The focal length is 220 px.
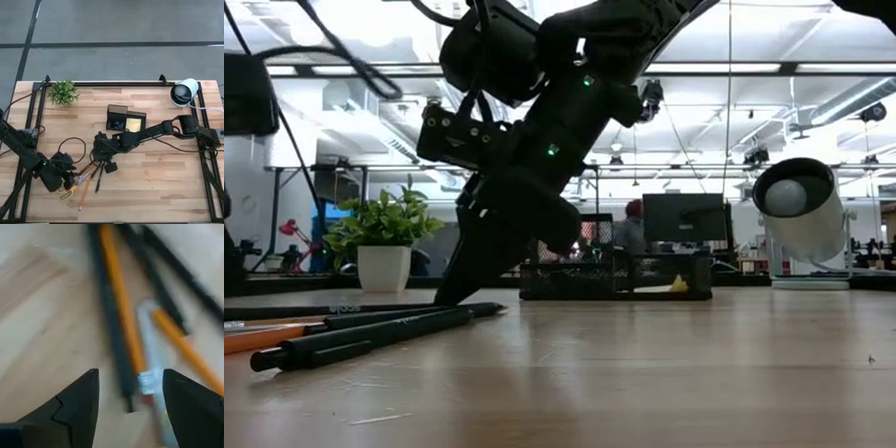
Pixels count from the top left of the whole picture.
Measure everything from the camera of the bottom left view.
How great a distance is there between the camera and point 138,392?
15.3 cm

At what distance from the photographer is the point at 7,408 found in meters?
0.124

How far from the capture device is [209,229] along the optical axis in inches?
8.67

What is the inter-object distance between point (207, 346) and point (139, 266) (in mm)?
84

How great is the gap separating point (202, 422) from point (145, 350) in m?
0.092

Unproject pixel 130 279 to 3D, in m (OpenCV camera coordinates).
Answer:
(0.014, -0.044, 0.174)

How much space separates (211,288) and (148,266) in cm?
6.3

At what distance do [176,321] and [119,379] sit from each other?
0.203ft

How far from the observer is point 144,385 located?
15.1cm

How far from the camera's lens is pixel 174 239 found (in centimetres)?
19.9

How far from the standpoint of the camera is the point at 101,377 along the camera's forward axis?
0.150m

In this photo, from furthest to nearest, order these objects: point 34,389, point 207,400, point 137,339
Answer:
point 137,339 → point 34,389 → point 207,400

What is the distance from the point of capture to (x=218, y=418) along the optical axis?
0.061 metres

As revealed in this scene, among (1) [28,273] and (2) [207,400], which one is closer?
(2) [207,400]

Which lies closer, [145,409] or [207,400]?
[207,400]

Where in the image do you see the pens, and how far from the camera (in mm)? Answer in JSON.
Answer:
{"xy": [108, 316], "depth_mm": 156}

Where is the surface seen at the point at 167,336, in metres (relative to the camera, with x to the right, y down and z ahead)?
(0.041, 0.000, 0.167)

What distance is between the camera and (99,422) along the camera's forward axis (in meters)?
0.142
